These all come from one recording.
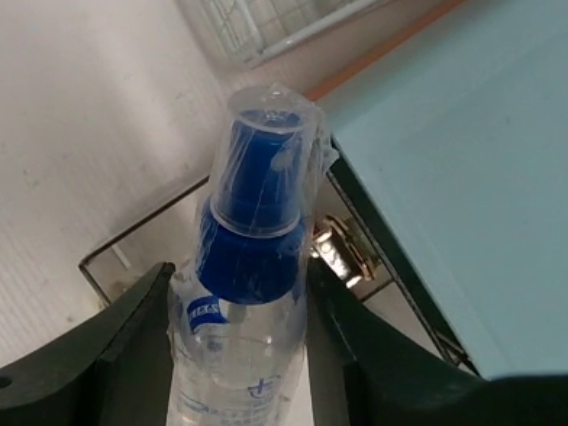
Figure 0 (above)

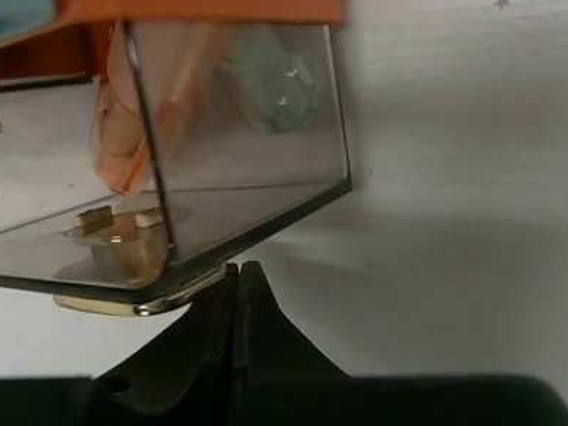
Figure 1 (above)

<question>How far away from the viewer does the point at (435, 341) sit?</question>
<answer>136 mm</answer>
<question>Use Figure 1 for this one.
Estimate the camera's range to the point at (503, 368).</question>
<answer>129 mm</answer>
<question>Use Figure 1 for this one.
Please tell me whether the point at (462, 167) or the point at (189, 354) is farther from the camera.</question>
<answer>the point at (462, 167)</answer>
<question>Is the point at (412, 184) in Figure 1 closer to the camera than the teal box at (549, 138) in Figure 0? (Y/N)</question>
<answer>Y</answer>
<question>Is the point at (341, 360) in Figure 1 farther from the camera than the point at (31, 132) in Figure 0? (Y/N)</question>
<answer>N</answer>
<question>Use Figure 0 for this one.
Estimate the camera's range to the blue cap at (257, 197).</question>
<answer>117 mm</answer>
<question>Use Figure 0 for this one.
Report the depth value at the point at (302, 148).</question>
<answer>119 mm</answer>
